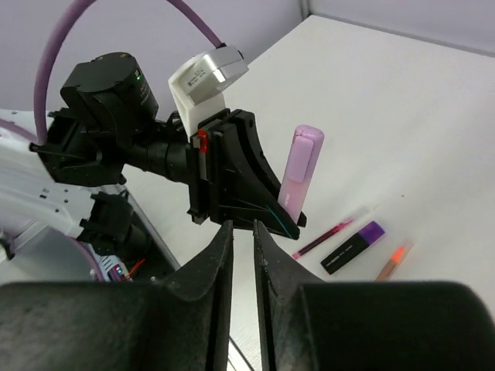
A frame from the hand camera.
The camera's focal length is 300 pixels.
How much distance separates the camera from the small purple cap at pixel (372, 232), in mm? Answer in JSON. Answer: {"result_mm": 451}
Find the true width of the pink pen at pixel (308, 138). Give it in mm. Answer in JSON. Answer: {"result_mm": 23}
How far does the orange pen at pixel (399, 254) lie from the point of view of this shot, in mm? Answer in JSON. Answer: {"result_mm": 426}
